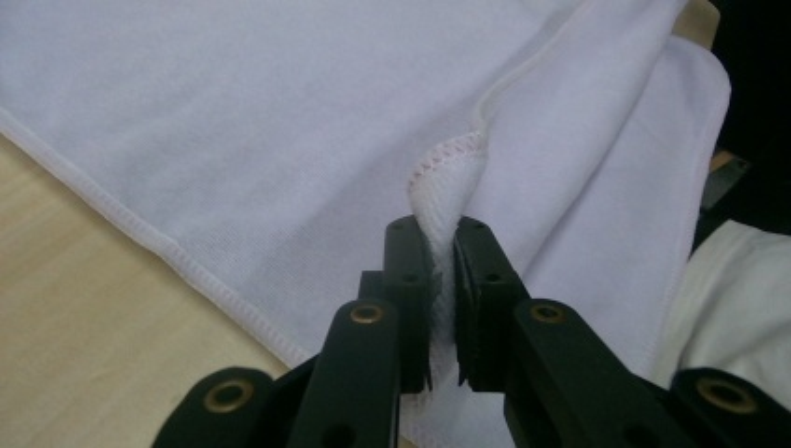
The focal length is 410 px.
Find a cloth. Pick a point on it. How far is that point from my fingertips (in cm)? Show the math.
Where the fingertips would meet: at (430, 251), depth ~ 11.4 cm
Cloth: at (234, 120), depth ~ 18.5 cm
Ahead = object depth - fingertip depth = 18.5 - 11.4 = 7.1 cm
Right of the fingertips ~ -8.4 cm
Down from the fingertips ~ -5.5 cm
Straight-line distance = sqrt(ahead**2 + right**2 + down**2) = sqrt(7.1**2 + (-8.4)**2 + (-5.5)**2) = 12.3 cm
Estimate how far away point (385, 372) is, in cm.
5.7
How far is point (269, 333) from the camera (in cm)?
14.0
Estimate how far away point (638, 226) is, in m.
0.20
